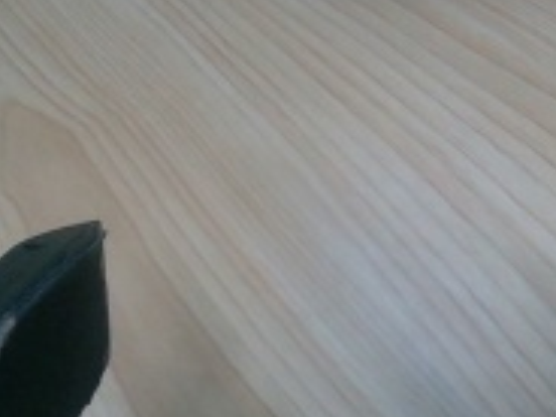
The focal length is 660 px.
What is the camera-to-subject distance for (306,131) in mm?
173

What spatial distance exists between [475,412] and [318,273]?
4.4 cm

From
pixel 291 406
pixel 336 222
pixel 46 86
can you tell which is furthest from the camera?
pixel 46 86

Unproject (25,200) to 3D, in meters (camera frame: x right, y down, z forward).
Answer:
(-0.062, -0.002, 0.163)

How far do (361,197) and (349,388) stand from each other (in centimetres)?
4.9

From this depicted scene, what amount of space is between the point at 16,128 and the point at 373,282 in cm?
10.5

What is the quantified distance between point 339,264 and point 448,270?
0.02 meters

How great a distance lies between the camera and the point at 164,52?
0.647ft

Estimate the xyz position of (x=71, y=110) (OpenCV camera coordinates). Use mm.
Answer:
(-57, -27, 183)

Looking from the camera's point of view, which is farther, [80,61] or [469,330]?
[80,61]

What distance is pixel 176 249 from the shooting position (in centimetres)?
15.1

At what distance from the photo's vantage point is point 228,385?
5.11 inches

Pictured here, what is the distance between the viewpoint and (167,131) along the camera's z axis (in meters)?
0.18

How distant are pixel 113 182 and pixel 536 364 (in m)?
0.11

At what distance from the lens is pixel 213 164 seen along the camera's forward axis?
168 mm

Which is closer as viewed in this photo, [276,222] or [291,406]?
[291,406]

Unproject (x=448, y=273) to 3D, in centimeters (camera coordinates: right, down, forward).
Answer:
(3.8, 1.4, 14.3)

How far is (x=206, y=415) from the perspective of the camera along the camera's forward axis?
0.13 meters

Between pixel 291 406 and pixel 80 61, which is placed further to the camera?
pixel 80 61

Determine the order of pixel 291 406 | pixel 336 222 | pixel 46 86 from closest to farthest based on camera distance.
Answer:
1. pixel 291 406
2. pixel 336 222
3. pixel 46 86

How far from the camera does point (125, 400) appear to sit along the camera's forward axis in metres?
0.13

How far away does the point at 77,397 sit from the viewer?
0.09 meters
